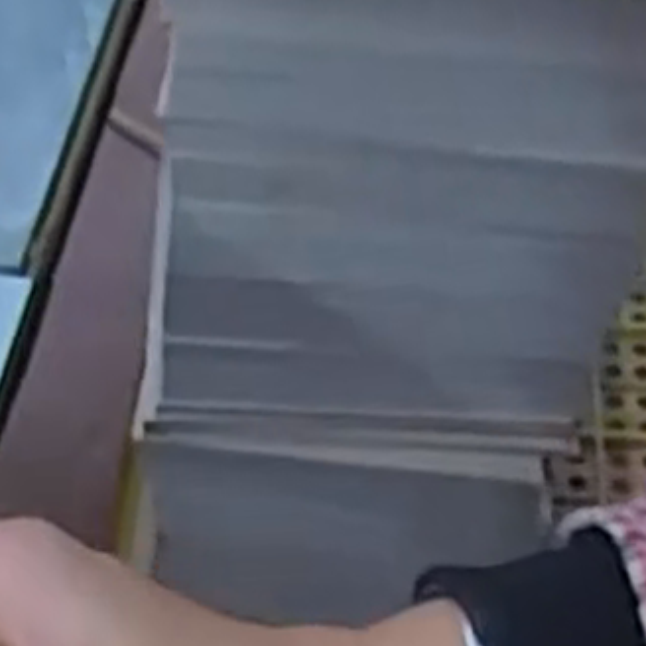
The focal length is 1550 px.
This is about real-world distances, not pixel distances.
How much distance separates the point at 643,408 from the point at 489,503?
311 mm

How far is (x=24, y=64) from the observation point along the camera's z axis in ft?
1.959

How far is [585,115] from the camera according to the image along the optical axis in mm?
557

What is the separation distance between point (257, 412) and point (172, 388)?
0.040 meters

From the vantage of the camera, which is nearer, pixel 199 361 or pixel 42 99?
pixel 42 99

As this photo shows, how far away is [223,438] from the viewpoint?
71.1 centimetres

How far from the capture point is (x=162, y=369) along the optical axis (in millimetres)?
690

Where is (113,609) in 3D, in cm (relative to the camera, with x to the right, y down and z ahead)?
(-4.4, 6.0, 32.6)

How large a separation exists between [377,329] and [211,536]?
0.527 feet

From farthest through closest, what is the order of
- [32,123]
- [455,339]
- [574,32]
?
1. [455,339]
2. [32,123]
3. [574,32]

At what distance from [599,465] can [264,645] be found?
0.675 m

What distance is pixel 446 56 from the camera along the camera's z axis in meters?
0.538

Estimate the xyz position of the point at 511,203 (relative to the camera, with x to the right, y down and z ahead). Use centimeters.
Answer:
(7.3, -4.6, 60.1)

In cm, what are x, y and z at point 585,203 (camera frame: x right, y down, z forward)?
(10.1, -4.6, 59.6)

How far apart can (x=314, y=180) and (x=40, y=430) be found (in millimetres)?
838

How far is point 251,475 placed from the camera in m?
0.723

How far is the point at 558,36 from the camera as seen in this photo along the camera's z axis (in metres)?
0.526

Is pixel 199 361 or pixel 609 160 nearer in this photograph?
pixel 609 160

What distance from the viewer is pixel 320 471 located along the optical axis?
2.374 ft

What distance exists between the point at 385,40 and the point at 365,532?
0.979 feet

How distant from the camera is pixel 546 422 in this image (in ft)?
2.316

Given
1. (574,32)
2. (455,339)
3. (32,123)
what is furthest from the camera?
(455,339)
